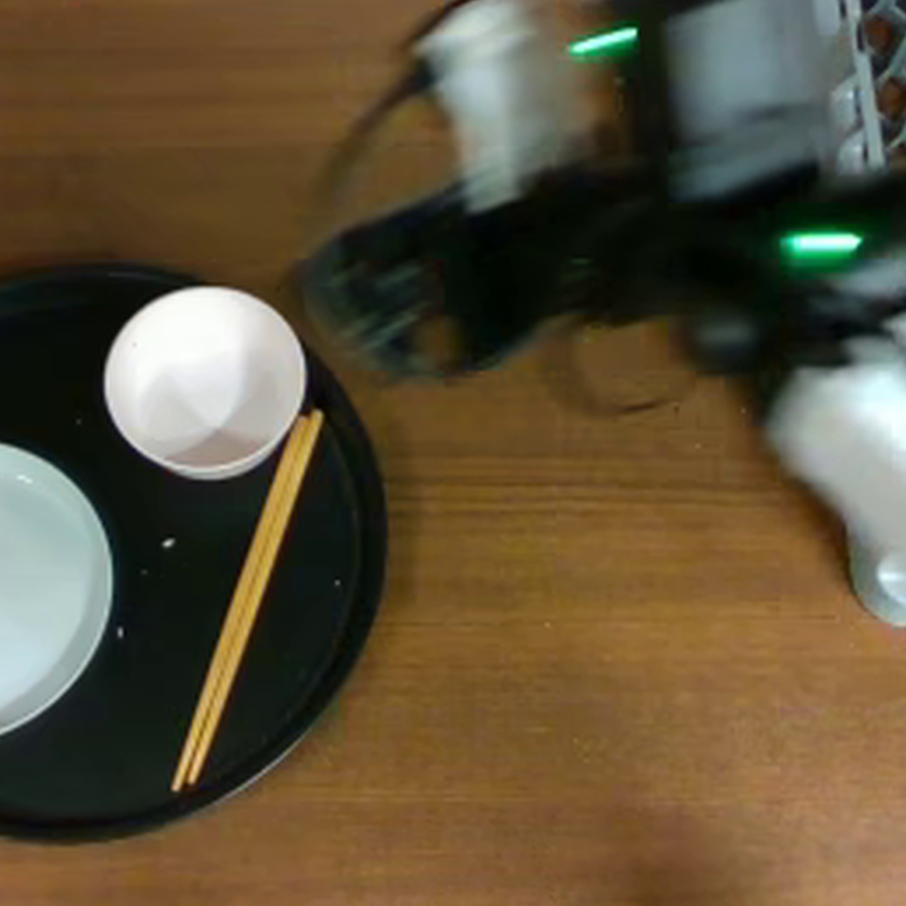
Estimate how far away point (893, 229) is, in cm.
49.7
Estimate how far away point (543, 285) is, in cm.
62.0
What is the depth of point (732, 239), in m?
0.501
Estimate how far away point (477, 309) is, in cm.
62.4
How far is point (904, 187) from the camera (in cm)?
50.5
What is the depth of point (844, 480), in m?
0.503
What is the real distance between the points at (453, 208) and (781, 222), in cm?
14.5
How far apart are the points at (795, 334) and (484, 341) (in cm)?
16.7
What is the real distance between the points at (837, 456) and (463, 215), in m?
0.183
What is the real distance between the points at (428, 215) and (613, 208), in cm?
7.1
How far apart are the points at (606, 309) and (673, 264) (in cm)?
8.3
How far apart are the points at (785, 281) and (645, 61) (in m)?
0.099
